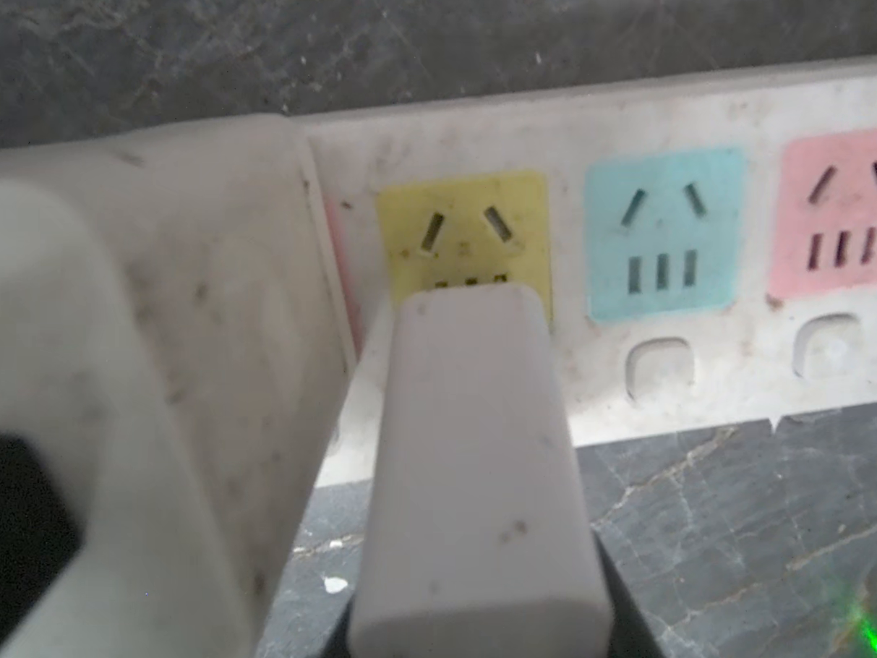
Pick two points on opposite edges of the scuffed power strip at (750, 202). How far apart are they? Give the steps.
Real span ≈ 8.2 cm
Edge pixels: (737, 73), (773, 421)
Span in pixels = √((773 − 737)² + (421 − 73)²) = 350 px
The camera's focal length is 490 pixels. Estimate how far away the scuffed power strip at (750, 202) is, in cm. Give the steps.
Depth = focal length × real span ÷ span in pixels = 490 × 8.2 ÷ 350 = 11.5 cm
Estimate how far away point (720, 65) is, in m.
0.124
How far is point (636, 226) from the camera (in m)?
0.106
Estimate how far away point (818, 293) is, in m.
0.114
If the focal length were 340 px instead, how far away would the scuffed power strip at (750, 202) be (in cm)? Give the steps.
Depth = focal length × real span ÷ span in pixels = 340 × 8.2 ÷ 350 = 8.0 cm
